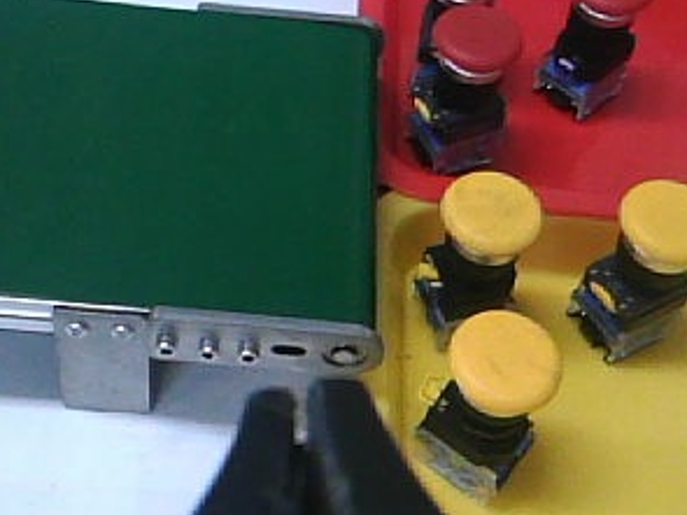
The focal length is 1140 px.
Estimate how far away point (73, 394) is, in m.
0.432
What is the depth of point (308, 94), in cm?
46.2
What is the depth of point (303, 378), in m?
0.434
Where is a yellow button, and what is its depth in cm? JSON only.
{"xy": [501, 353], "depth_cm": 38.5}
